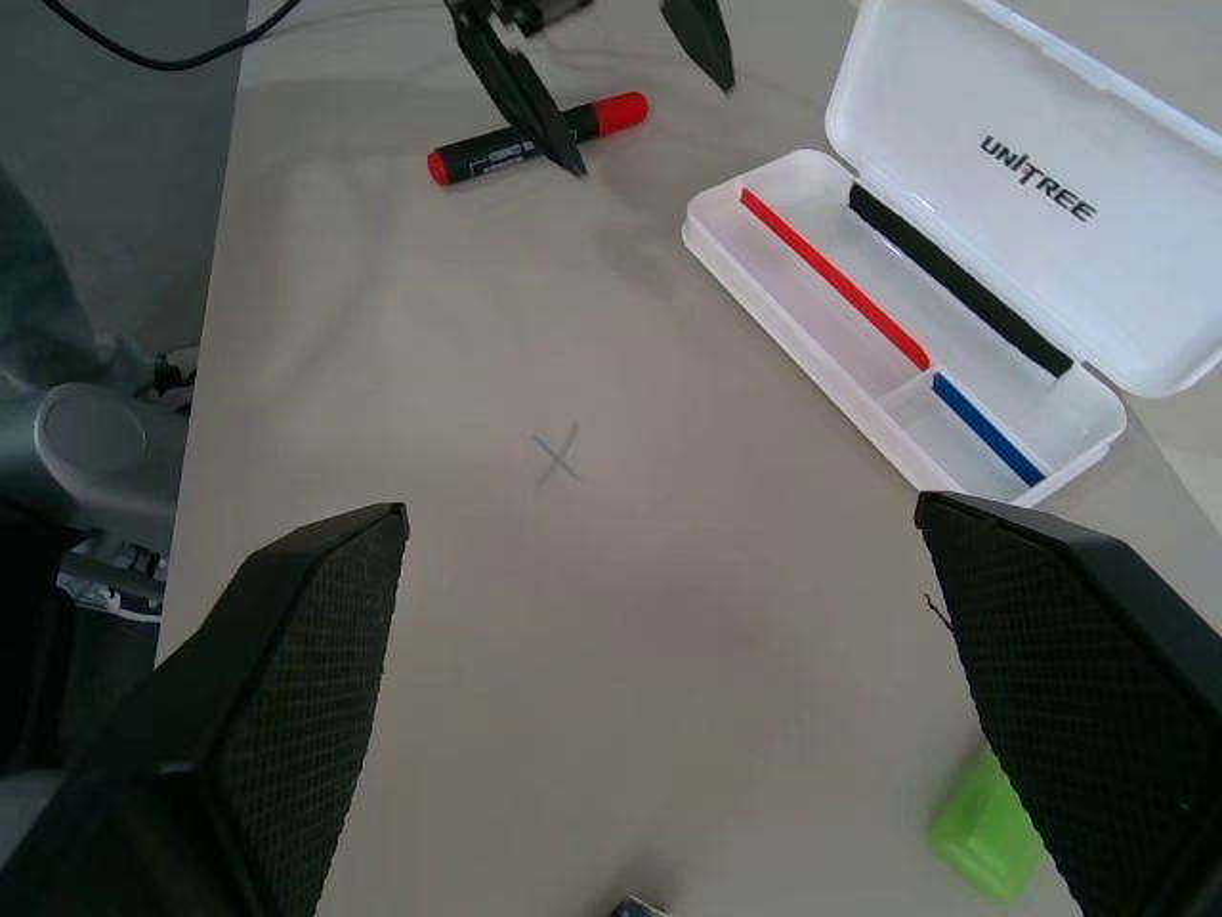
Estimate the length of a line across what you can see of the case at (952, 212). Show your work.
Actual size ≈ 19.3 cm
Edges: (829, 107), (1164, 394)
Size in pixels = √((1164 − 829)² + (394 − 107)²) = 441 px
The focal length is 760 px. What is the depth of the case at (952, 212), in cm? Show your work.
Depth = focal length × actual size ÷ size in pixels = 760 × 19.3 ÷ 441 = 33.3 cm
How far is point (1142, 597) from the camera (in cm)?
6.7
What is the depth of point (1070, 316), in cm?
31.2
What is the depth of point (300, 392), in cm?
33.7
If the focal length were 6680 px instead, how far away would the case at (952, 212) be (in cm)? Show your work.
Depth = focal length × actual size ÷ size in pixels = 6680 × 19.3 ÷ 441 = 292.3 cm
